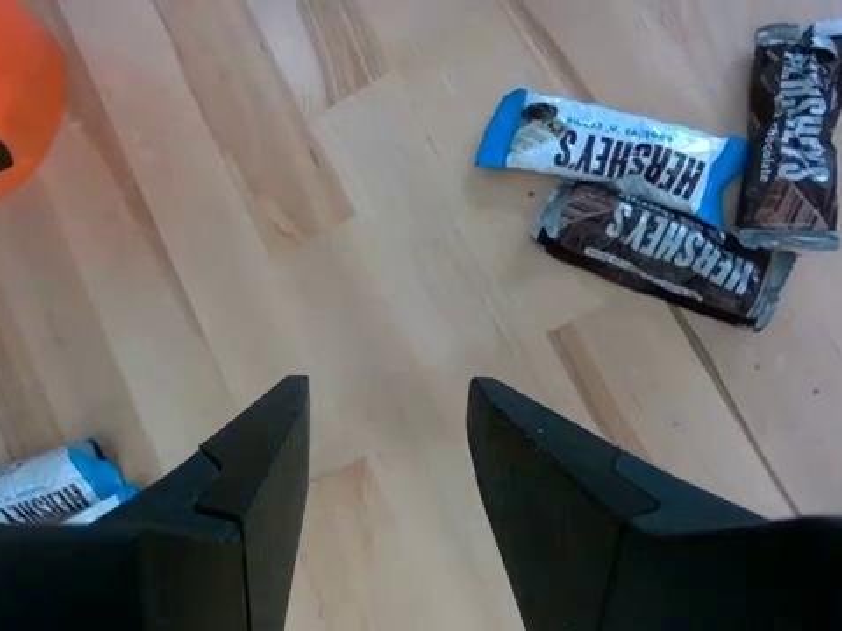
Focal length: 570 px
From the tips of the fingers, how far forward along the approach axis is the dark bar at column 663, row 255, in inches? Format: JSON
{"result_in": 3.9}
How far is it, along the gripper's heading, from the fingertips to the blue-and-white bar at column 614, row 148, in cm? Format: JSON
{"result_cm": 11.9}
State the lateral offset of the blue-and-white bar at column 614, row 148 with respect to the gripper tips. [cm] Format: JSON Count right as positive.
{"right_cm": 8.6}
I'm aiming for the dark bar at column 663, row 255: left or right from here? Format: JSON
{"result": "right"}
